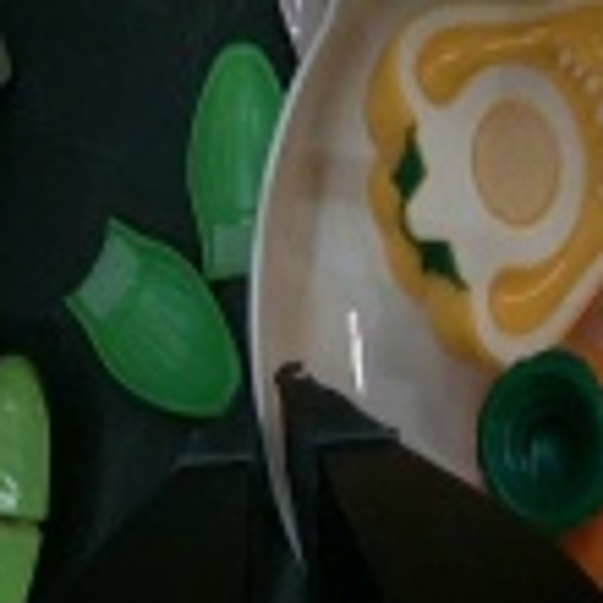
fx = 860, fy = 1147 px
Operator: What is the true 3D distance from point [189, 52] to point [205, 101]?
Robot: 1.7 centimetres.
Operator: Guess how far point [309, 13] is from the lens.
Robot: 27.7 centimetres.
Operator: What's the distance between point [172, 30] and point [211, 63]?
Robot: 1.5 centimetres.
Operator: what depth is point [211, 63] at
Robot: 27.9 centimetres.
